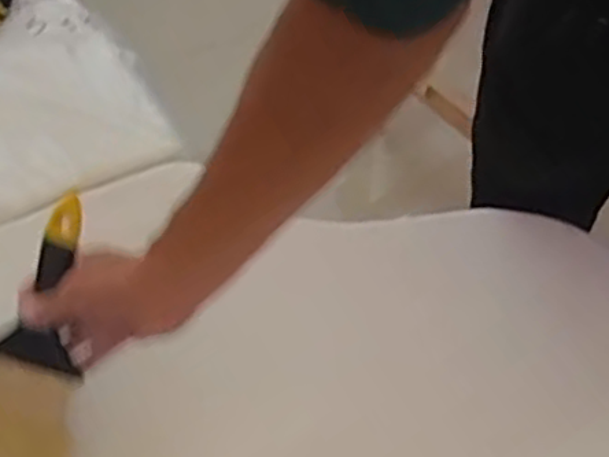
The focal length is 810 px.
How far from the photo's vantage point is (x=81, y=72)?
92.8 centimetres

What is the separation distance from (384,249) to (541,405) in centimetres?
23.2

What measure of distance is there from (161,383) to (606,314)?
476 millimetres

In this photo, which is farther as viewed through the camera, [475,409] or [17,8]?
[17,8]

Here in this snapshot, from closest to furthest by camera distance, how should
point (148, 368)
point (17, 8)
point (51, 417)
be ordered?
point (51, 417), point (148, 368), point (17, 8)

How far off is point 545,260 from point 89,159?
1.634ft

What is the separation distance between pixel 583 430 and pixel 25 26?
772mm

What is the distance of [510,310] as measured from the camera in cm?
87.8

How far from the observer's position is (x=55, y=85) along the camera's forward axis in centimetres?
90.3

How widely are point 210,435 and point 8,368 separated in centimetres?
26.2

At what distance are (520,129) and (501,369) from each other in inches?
10.04

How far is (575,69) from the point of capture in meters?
0.808

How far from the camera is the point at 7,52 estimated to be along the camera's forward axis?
93.4 cm

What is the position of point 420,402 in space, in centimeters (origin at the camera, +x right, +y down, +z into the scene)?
(12.5, 18.7, 86.5)

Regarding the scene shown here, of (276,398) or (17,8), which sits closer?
(276,398)

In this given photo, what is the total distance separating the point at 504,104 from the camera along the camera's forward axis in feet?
2.706

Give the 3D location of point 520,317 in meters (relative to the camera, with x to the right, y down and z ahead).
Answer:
(0.234, 0.097, 0.875)

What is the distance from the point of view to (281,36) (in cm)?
47.3

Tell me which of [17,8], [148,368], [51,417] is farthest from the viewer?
[17,8]

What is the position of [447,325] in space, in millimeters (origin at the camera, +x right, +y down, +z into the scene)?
(157, 107, 882)

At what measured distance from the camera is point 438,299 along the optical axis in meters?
0.888

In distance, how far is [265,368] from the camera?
0.865 meters
